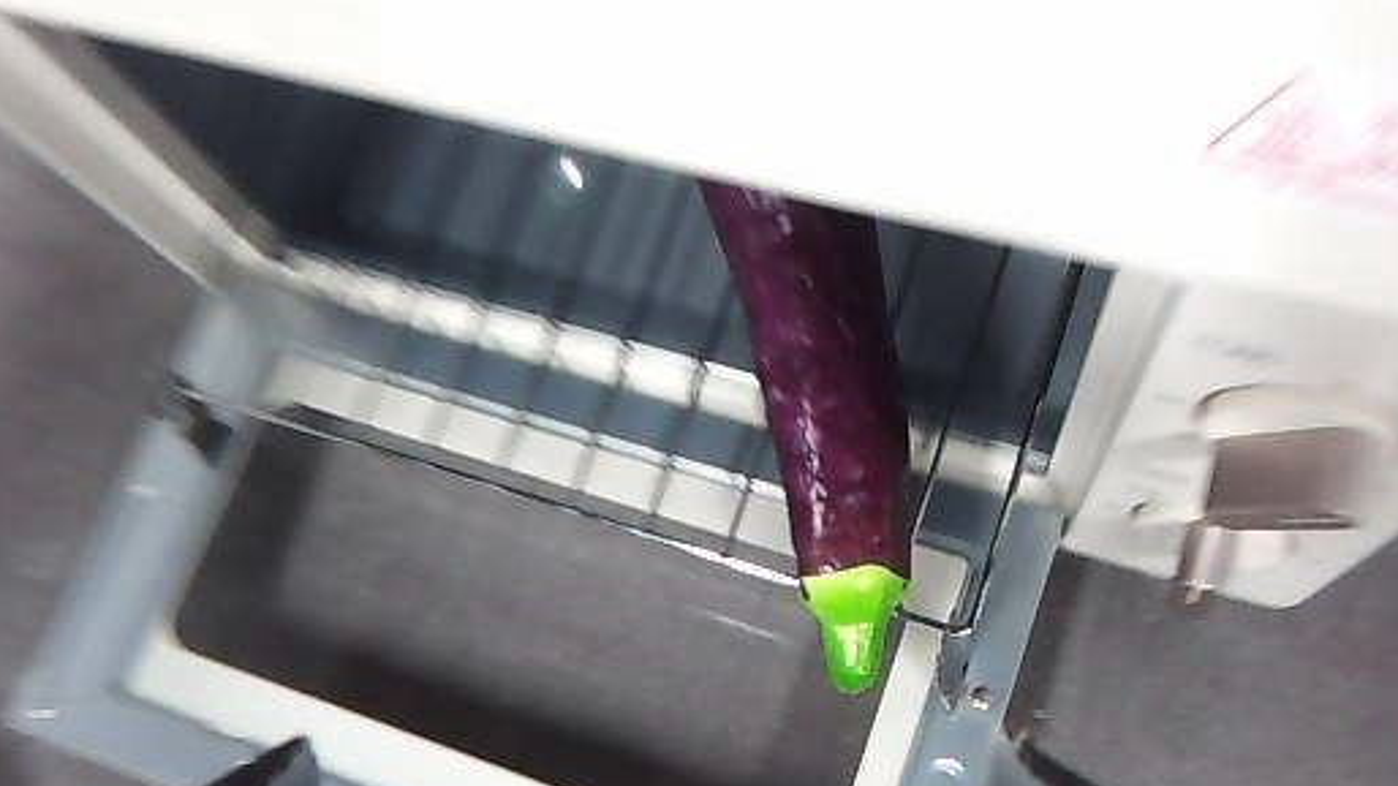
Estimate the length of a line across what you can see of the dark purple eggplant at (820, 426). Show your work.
Real size ≈ 3.2 cm
Edges: (774, 438), (903, 405)
Size in pixels = √((903 - 774)² + (438 - 405)²) = 133 px
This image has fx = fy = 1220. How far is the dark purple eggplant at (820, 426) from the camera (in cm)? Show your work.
Distance = focal length · real size / size in pixels = 1220 · 3.2 / 133 = 29.4 cm
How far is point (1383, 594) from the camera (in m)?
0.367
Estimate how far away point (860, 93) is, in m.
0.212
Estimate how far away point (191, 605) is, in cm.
43.9
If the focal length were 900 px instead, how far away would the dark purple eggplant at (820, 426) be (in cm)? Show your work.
Distance = focal length · real size / size in pixels = 900 · 3.2 / 133 = 21.7 cm
